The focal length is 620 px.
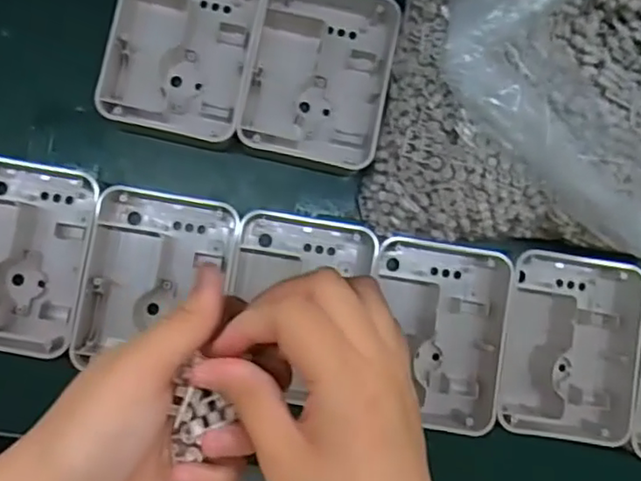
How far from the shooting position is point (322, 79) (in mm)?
453

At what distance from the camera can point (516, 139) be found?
382 mm

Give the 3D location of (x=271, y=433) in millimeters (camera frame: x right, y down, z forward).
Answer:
(-18, 69, 225)

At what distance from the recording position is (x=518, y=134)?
379 millimetres

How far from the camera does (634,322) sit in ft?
1.503

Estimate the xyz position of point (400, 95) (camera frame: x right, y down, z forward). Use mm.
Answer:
(55, -100, 425)

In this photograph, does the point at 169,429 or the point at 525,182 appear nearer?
the point at 169,429

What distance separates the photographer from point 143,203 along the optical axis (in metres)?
0.453

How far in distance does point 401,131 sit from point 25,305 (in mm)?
295

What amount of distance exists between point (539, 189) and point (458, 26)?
121mm

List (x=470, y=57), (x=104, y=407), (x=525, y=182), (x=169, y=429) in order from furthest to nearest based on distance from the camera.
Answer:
(x=525, y=182) > (x=470, y=57) > (x=169, y=429) > (x=104, y=407)

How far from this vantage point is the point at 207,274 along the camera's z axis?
0.245m

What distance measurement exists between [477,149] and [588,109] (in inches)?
3.09

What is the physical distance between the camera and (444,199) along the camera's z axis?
1.385 ft

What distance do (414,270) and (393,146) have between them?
9.8cm

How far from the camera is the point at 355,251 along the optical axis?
1.545ft

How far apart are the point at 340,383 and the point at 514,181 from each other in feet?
0.810

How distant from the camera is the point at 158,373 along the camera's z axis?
0.729 ft

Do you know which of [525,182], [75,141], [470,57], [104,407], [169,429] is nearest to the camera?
[104,407]

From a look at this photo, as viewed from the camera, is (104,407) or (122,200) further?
(122,200)

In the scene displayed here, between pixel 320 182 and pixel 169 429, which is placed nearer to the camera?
pixel 169 429

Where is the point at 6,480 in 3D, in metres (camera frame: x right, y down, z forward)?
(-0.107, 0.081, 0.208)

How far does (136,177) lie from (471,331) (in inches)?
10.94
